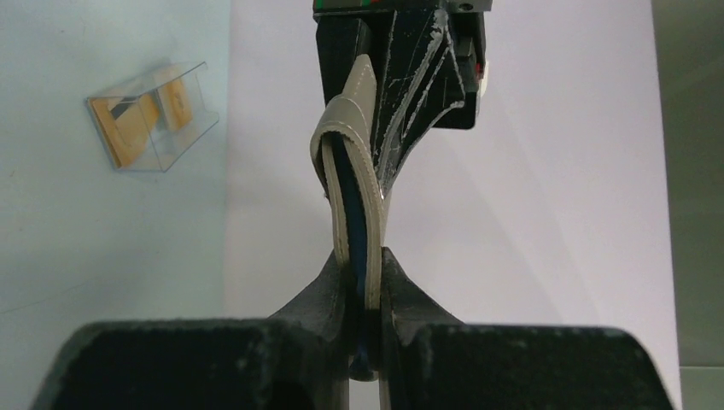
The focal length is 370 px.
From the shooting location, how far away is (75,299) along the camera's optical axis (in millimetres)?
384

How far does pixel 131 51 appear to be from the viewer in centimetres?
47.5

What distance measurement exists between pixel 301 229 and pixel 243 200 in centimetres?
14.1

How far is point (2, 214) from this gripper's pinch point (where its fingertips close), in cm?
34.8

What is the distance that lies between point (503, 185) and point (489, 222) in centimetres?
8.1

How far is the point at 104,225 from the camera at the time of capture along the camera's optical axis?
42.6 cm

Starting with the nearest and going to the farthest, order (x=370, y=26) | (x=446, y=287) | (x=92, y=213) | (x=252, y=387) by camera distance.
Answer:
(x=252, y=387) < (x=370, y=26) < (x=92, y=213) < (x=446, y=287)

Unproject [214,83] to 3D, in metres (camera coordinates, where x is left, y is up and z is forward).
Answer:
(0.301, 0.248, 0.733)

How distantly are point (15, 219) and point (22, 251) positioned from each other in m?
0.029

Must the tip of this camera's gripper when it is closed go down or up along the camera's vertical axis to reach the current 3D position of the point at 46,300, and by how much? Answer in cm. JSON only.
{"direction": "down", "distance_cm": 7.3}

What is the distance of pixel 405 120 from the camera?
0.160 meters

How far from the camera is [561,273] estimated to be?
740mm

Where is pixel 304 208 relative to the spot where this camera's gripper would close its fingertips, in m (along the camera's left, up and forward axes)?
(0.129, 0.013, 0.638)

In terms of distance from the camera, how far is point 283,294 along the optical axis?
77.4 centimetres

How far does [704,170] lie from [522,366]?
5.936ft

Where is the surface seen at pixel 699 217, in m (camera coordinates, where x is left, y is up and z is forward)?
(-1.236, -0.039, 1.341)

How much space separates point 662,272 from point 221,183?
922mm

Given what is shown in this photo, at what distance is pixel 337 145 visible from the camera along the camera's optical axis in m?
0.103

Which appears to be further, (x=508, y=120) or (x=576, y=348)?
(x=508, y=120)

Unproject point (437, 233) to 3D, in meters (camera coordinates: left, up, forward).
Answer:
(-0.148, -0.055, 0.750)

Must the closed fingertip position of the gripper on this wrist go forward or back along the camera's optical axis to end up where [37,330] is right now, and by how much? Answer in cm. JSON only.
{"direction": "forward", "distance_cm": 19.2}

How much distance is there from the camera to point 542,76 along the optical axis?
2.536 feet

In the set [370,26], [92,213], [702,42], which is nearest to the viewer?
[370,26]

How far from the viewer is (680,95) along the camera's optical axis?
1333mm

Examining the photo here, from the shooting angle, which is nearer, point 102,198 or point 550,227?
point 102,198

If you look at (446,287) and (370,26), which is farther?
(446,287)

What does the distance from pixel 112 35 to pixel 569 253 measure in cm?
83.9
